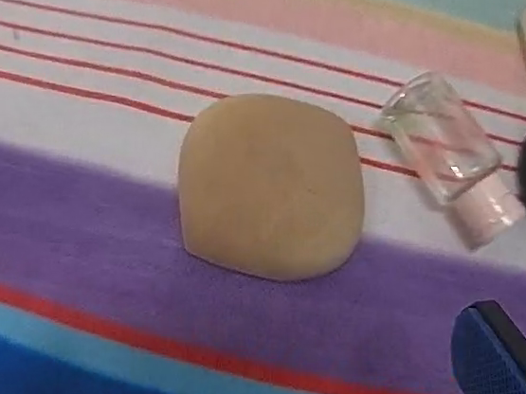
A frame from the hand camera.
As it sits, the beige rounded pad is 0.016 meters tall.
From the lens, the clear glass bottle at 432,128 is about 0.192 meters away.
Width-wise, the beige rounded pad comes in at 0.060 meters.
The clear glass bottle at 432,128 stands 0.022 meters high.
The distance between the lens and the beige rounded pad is 0.185 meters.
